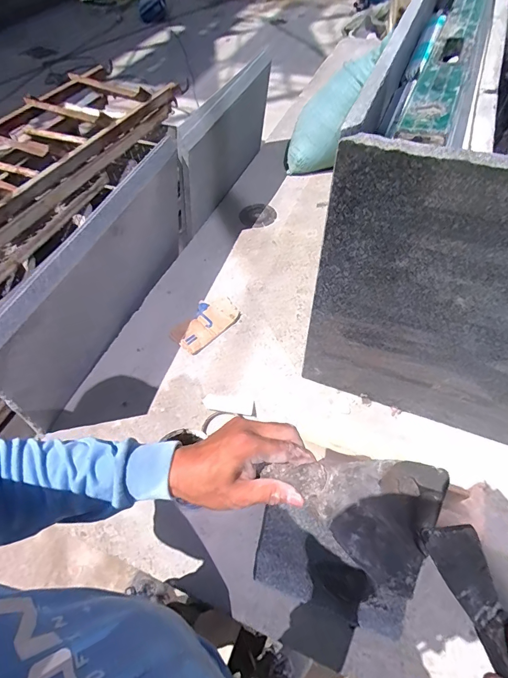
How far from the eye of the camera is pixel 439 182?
369 mm

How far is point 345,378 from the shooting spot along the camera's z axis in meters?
0.74

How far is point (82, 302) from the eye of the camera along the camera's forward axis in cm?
67.0

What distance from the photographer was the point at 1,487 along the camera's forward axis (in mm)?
323

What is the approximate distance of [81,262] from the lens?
61.9 centimetres

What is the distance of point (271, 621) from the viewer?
55.5 centimetres

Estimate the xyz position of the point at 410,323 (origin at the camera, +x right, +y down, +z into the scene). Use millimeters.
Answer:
(226, -22, 537)

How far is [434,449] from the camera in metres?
0.69

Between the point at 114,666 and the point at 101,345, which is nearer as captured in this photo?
the point at 114,666

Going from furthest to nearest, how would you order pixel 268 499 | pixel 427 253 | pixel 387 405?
pixel 387 405 → pixel 427 253 → pixel 268 499

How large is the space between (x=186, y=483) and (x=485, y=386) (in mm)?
499

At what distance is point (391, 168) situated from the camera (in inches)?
14.81

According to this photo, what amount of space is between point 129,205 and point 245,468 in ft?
1.96

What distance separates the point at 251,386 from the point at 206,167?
23.78 inches

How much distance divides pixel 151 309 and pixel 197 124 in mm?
449

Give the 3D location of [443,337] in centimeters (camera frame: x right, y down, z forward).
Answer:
(27.2, -0.3, 53.3)

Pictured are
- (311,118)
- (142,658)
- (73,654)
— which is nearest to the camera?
(73,654)

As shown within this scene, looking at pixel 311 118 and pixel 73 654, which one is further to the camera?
pixel 311 118

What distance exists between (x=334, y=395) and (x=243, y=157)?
88.3 centimetres

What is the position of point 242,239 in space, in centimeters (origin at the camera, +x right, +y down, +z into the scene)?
(-3.3, -28.2, 105.7)

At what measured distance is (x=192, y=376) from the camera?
788 millimetres

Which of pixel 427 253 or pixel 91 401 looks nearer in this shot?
pixel 427 253

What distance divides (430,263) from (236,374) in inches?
17.89
